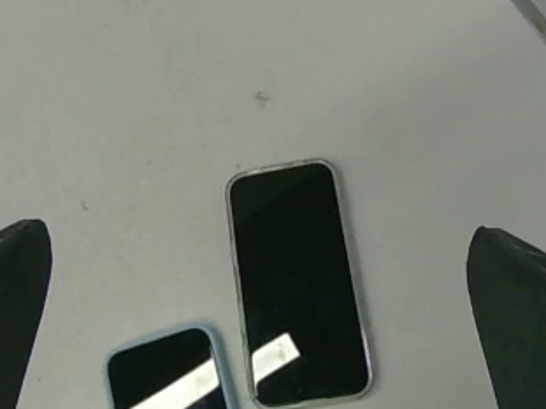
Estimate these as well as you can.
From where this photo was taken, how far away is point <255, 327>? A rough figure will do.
~17 in
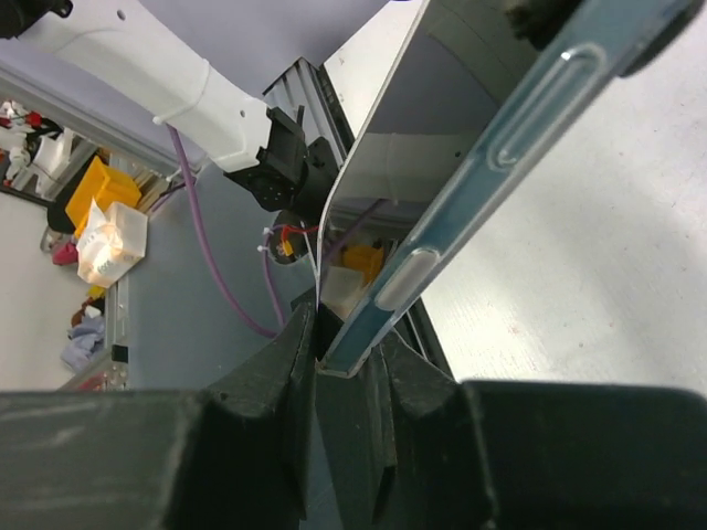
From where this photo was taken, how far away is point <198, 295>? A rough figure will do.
~27 in
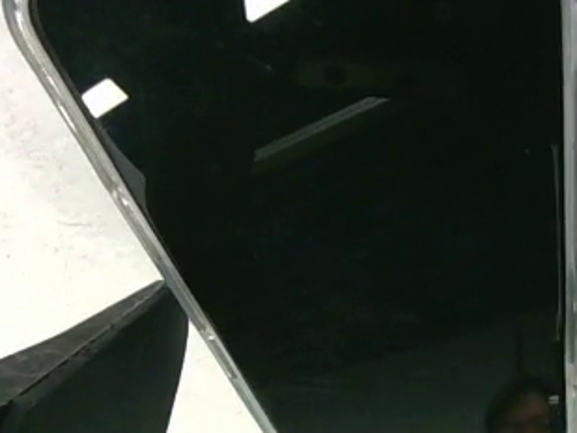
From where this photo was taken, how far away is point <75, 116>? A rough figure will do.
~4 in
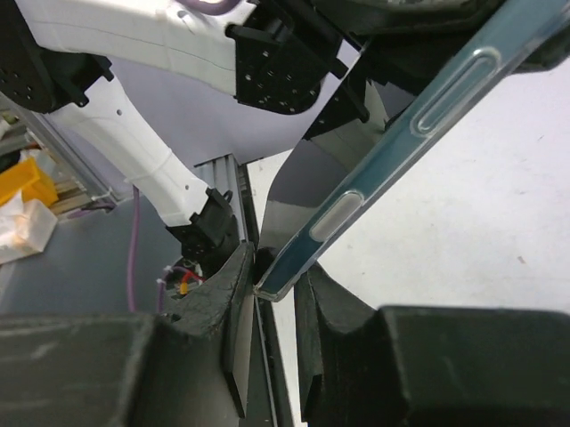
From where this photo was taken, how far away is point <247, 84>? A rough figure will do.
~10 in
